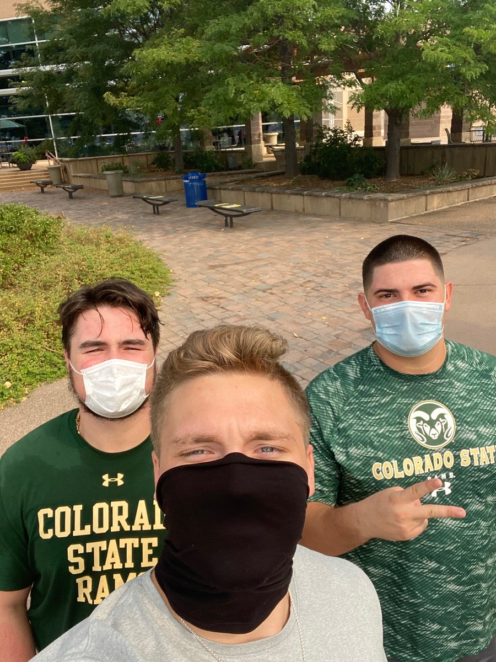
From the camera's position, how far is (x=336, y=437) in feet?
6.32

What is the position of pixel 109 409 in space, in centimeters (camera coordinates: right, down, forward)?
(-54, 30, 208)

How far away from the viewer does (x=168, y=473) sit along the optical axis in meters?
1.16

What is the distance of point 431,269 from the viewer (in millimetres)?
2242

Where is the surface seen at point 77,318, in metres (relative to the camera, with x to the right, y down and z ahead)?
(-0.70, -0.05, 2.20)

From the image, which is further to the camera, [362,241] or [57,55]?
[57,55]

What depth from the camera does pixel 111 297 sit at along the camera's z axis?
2.24 meters

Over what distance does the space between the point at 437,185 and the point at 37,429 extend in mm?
15027

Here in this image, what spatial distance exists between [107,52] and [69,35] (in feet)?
8.48

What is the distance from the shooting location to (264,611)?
108 cm

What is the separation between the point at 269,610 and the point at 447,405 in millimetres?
1150

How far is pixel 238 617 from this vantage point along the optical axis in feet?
3.45

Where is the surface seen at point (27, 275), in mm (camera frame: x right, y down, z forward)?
(-3532, -897, 8586)

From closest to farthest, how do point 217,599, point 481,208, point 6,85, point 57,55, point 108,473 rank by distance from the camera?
point 217,599 < point 108,473 < point 481,208 < point 57,55 < point 6,85

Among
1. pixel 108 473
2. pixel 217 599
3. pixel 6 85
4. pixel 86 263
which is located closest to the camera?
pixel 217 599

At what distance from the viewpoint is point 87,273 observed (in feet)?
27.6

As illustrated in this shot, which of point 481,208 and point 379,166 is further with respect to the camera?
point 379,166

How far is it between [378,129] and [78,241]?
19.6 m

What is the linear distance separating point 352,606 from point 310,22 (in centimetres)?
1446

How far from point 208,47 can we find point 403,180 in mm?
7328

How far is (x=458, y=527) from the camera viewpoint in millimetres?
1897

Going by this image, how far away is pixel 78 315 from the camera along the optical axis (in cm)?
221

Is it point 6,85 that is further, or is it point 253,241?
point 6,85
